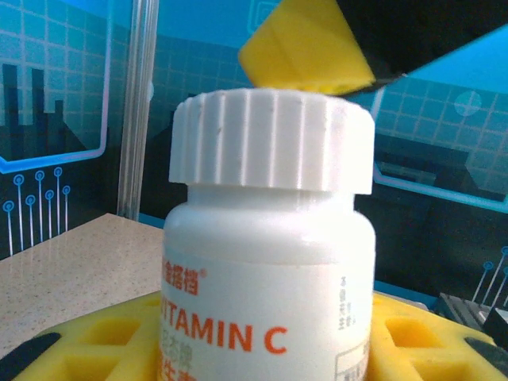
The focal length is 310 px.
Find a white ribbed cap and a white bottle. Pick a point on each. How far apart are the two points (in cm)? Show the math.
White ribbed cap: at (262, 138), depth ~ 4.6 cm
White bottle: at (271, 249), depth ~ 4.4 cm
Difference across the image ~ 1.6 cm
Depth difference = 4.6 - 4.4 = 0.2 cm
Total distance = sqrt(difference across the image**2 + depth difference**2) = sqrt(1.6**2 + 0.2**2) = 1.6 cm
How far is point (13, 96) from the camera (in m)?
0.442
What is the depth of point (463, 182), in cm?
57.9
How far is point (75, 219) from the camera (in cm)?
62.1
